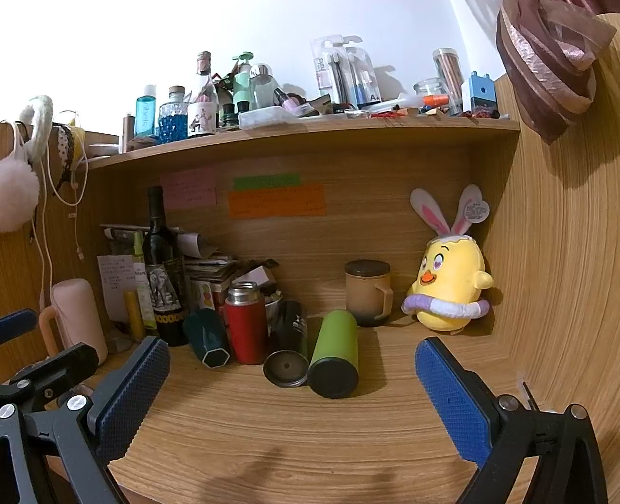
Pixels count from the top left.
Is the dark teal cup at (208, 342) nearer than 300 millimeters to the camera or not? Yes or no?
No.
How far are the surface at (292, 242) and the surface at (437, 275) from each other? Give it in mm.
307 millimeters.
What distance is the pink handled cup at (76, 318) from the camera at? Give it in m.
0.352 meters.
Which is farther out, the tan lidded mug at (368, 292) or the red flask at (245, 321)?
The tan lidded mug.
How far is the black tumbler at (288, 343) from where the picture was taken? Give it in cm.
39.6 centimeters.
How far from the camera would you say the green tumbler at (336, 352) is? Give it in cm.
35.7 centimeters.
